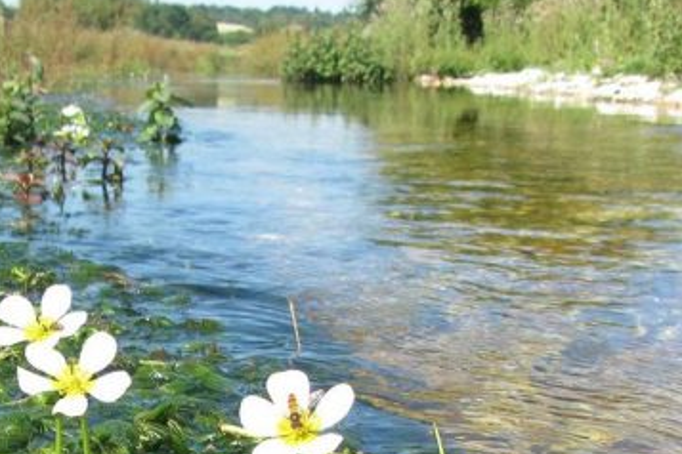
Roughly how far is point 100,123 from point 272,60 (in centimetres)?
2899

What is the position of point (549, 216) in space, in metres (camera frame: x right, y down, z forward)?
(1.37, -0.07, 6.75)

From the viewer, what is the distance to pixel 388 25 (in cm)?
3410

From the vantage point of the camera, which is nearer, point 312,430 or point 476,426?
point 312,430

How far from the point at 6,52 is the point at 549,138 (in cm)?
870

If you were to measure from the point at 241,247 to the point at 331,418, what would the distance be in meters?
4.30

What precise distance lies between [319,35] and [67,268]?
98.4ft

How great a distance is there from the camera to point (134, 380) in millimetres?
3022

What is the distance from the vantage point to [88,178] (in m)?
8.26

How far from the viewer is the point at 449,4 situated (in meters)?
36.9

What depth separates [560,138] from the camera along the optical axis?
1239 centimetres

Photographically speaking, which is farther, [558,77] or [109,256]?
[558,77]

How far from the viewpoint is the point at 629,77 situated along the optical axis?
72.2ft

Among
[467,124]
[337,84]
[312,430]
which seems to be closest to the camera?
[312,430]

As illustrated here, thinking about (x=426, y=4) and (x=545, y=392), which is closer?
(x=545, y=392)

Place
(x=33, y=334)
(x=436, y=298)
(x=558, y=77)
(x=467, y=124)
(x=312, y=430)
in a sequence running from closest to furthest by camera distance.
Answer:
(x=312, y=430) → (x=33, y=334) → (x=436, y=298) → (x=467, y=124) → (x=558, y=77)

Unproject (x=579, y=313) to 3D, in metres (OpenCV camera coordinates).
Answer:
(0.99, 0.36, 4.22)

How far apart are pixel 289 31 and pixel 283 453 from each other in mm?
37632

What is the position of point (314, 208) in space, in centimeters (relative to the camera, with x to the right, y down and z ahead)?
(-19, -12, 717)

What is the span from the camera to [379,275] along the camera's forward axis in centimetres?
502

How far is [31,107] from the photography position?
9603mm

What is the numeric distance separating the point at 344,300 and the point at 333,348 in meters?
0.77

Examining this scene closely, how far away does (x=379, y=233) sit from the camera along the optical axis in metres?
6.17
